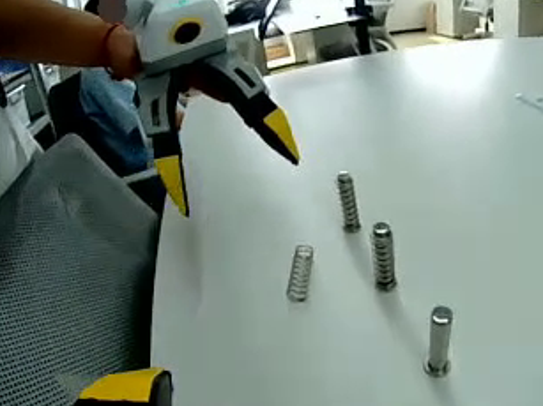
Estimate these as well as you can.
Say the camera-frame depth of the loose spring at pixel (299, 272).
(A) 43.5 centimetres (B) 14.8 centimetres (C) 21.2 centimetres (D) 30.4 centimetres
D
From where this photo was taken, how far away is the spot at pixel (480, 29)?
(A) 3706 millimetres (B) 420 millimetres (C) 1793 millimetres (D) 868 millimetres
A
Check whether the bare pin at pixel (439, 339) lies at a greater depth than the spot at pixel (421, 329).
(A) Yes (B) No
B
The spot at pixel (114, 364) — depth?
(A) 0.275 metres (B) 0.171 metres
A
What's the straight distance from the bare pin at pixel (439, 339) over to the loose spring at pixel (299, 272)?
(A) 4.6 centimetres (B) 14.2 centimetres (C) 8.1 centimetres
B
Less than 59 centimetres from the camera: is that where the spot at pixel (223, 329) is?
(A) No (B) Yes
B
